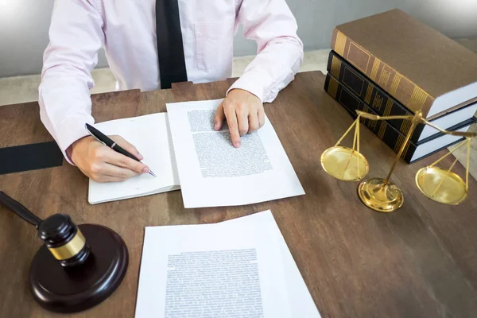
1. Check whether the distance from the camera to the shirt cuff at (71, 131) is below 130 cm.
Yes.
